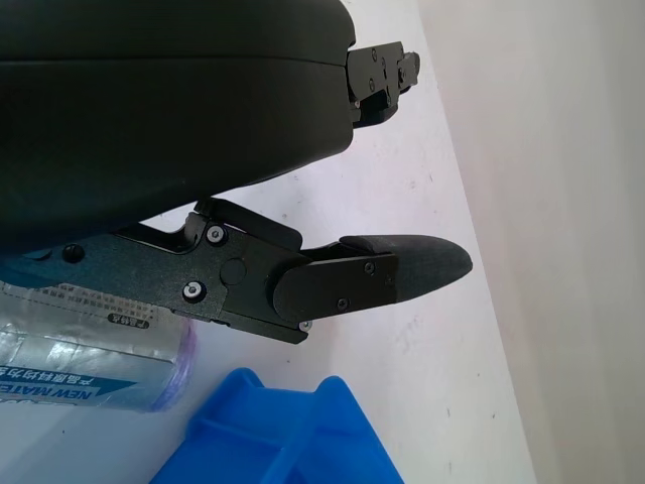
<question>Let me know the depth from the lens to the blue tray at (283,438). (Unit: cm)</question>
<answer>14.7cm</answer>
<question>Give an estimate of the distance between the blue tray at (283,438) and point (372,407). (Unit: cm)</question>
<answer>15.4cm</answer>
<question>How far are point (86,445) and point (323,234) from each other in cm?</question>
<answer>16.7cm</answer>
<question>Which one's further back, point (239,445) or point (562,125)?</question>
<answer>point (562,125)</answer>
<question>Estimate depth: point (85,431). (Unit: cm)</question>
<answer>14.7cm</answer>
